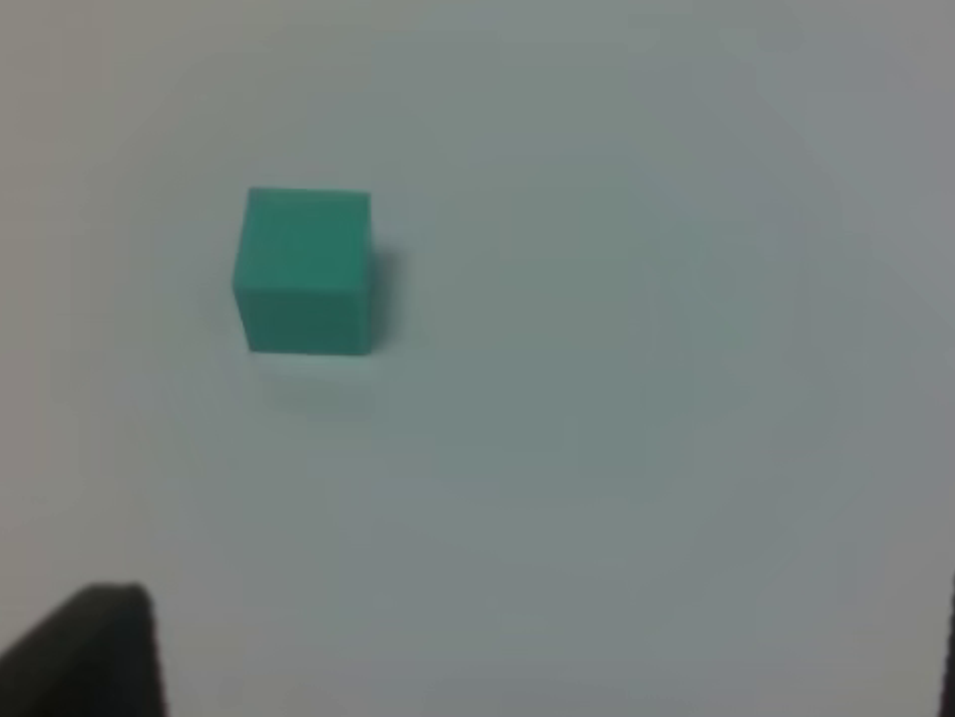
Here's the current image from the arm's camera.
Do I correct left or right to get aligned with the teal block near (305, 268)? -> left
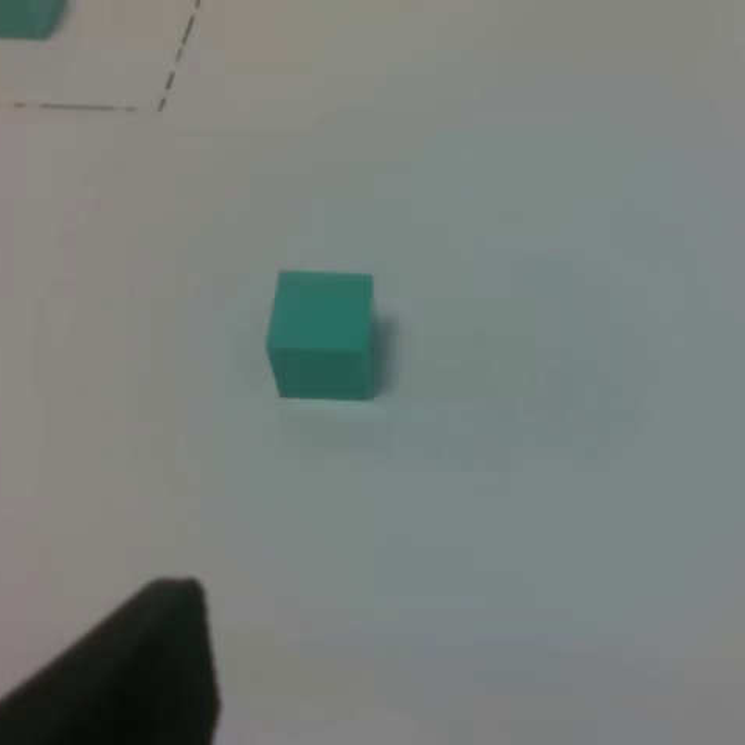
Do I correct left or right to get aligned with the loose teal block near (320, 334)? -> left
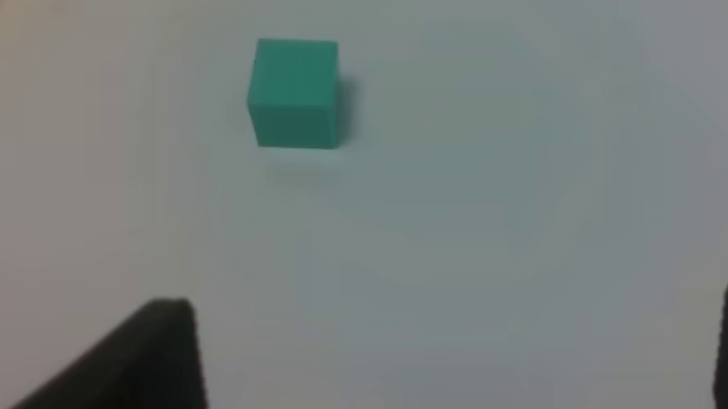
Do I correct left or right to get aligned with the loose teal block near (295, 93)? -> left
